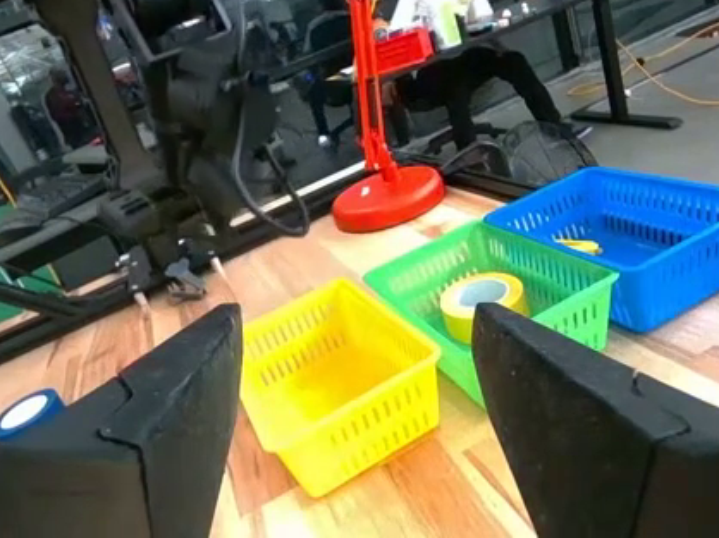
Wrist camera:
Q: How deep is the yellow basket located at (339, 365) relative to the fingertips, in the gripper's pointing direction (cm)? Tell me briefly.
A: Around 27.6 cm forward.
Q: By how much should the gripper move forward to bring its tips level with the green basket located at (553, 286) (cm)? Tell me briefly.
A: It's 25.1 cm.
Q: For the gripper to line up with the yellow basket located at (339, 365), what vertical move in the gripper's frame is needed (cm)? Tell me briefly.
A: Move 19.7 cm down.
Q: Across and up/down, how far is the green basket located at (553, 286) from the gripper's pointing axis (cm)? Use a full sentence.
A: It's 15.5 cm to the right and 11.6 cm down in the gripper's frame.
